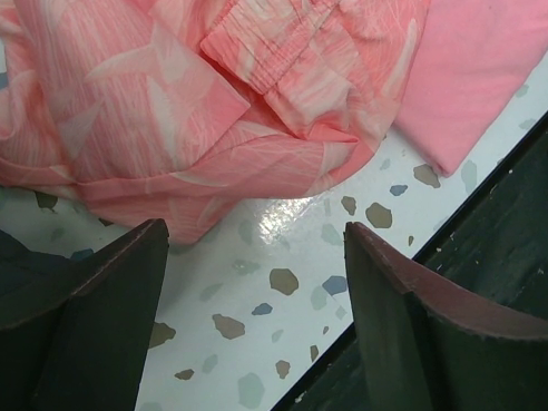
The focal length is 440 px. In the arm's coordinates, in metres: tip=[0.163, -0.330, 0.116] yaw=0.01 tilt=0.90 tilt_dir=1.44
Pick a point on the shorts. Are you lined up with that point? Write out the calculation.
Shorts: pixel (160, 56)
Spot straight below the gripper: (230, 210)
Gap right in the picture ≈ -0.034 m
Gap up in the picture ≈ 0.068 m
Picture right, in the arm's axes = (cos(yaw), sin(yaw)) = (cos(0.01), sin(0.01)) = (1.000, 0.010)
Picture up, in the arm's axes = (-sin(yaw), cos(yaw)) = (-0.010, 1.000)
Move = gap right × picture right + gap up × picture up = -0.034 × (1.000, 0.010) + 0.068 × (-0.010, 1.000) = (-0.035, 0.068) m
Goal = tip + move = (0.163, -0.330) + (-0.035, 0.068) = (0.128, -0.262) m
Length of the move = √((-0.035)² + 0.068²) = 0.076 m
Lined up (within 0.02 m)? 0.076 ≥ 0.02, so no
